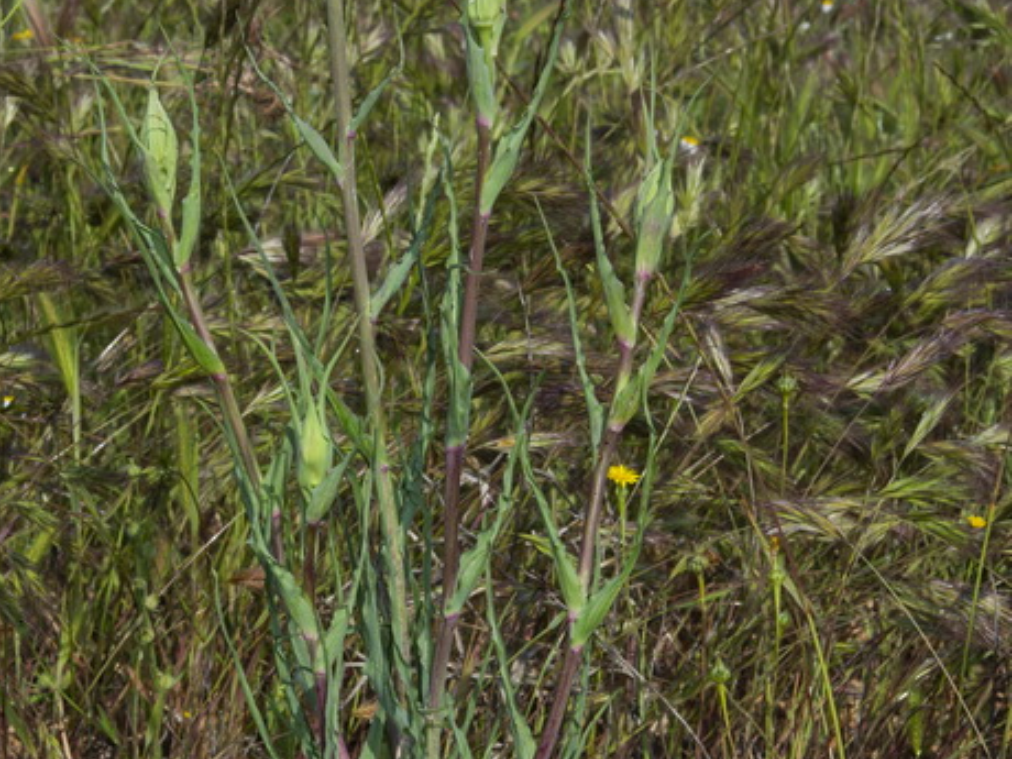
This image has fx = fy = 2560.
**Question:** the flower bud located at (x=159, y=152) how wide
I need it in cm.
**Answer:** Approx. 0.9cm

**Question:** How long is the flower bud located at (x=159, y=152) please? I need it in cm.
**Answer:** Approx. 3.5cm

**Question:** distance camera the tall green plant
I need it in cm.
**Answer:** Approx. 77.4cm

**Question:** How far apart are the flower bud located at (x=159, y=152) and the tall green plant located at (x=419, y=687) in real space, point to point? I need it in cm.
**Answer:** Approx. 18.8cm

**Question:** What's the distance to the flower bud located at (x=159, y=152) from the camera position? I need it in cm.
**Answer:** Approx. 68.5cm

